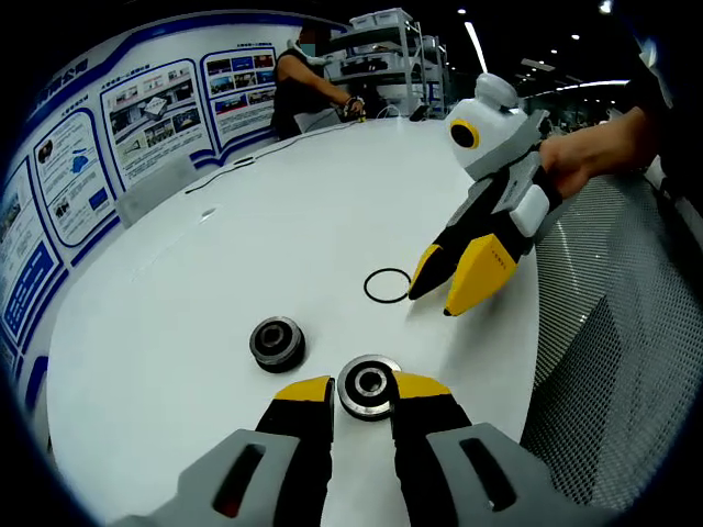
The camera is separated from the point at (241, 287) by 23.7 centimeters.
The camera is separated from the point at (469, 247) by 12.1 centimeters.
The camera is separated from the point at (537, 142) by 12.0 centimeters.
